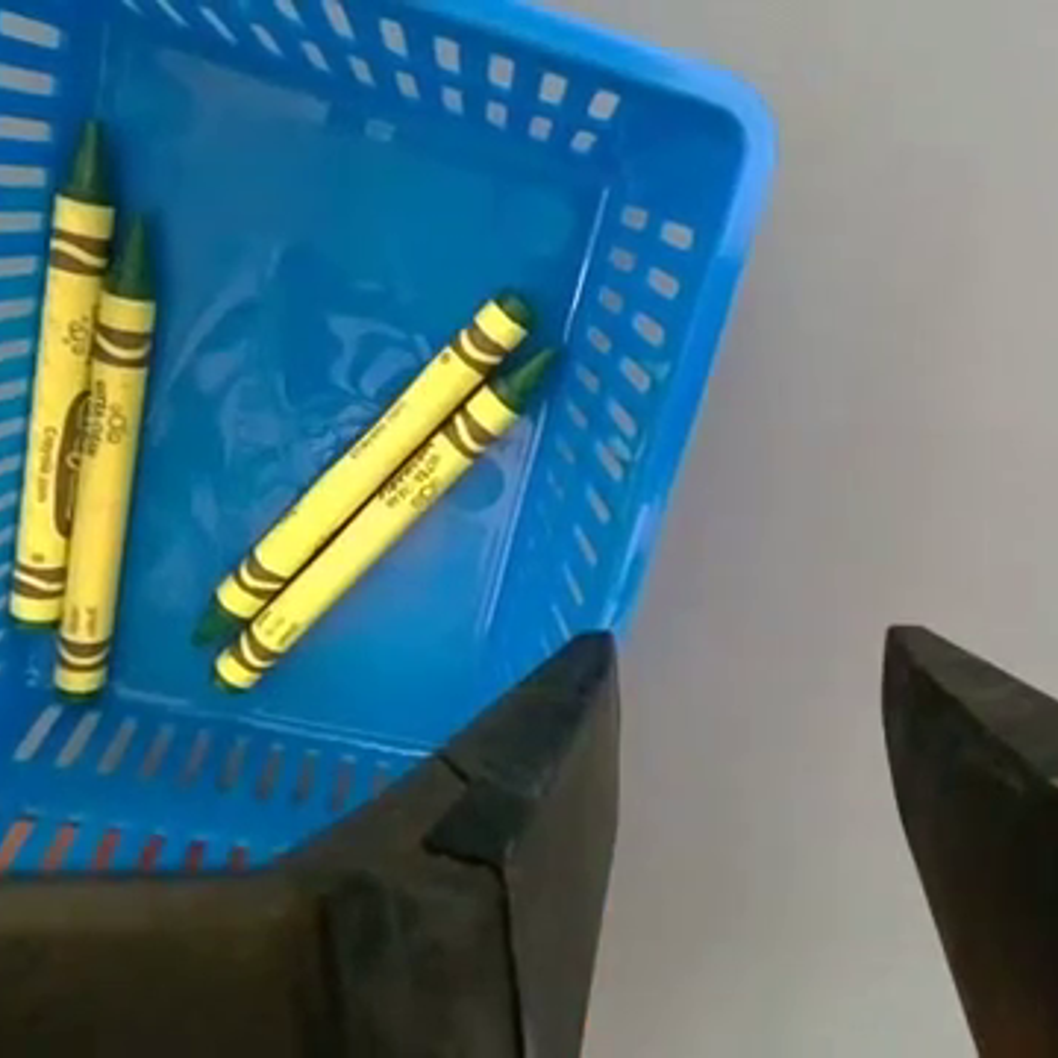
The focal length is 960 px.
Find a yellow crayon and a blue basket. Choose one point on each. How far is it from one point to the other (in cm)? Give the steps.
Yellow crayon: pixel (480, 421), depth ≈ 17.1 cm
Blue basket: pixel (398, 157), depth ≈ 16.4 cm
Gap across the image ≈ 4.7 cm
Depth gap = 17.1 - 16.4 = 0.7 cm
Distance = sqrt(gap across the image^2 + depth gap^2) = sqrt(4.7^2 + 0.7^2) = 4.8 cm
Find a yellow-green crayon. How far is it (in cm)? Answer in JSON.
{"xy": [127, 310], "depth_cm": 15.9}
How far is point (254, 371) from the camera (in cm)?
17.2
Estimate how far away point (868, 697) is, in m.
0.214
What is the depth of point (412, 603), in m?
0.191
